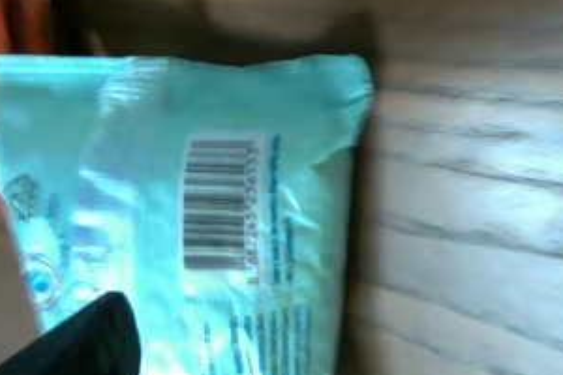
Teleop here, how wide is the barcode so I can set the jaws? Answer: 14mm.
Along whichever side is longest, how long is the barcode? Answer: 24mm.
